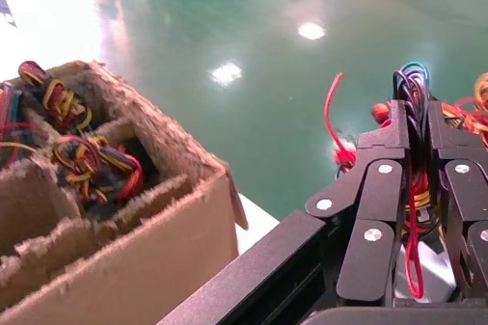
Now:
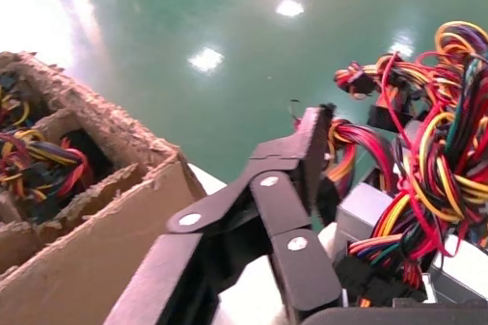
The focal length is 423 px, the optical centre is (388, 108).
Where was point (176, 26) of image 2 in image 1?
[206, 40]
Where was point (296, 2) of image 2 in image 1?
[319, 26]
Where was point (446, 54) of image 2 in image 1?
[484, 103]
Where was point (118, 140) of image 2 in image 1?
[171, 151]
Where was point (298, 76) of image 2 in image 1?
[318, 99]
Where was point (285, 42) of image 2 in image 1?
[309, 65]
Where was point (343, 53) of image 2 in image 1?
[364, 80]
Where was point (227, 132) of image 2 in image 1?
[245, 148]
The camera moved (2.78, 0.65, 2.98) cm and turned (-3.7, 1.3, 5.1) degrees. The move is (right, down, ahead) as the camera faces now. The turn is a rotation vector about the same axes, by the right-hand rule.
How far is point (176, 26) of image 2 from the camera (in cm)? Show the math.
Same point in image 1: (206, 40)
Lens distortion: small
Without the rotation = (206, 40) rotated by (3.7, -1.3, -5.1) degrees = (186, 28)
Disparity in x = 186 - 176 = 10 px
Pixels from centre = 186 - 388 = -202 px
Depth = (focal length * move right - pixels from centre * move ahead) / disparity = (423 * 2.78 - (-202) * 2.98) / 10 = (1175.94 - (-601.96)) / 10 = 1777.9 / 10 = 177.8 cm
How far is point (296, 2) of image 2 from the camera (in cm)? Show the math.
Same point in image 1: (319, 26)
Lens distortion: small
Without the rotation = (319, 26) rotated by (3.7, -1.3, -5.1) degrees = (300, 4)
Disparity in x = 300 - 296 = 4 px, too small to triangulate
Estimated depth: about 200.2 cm
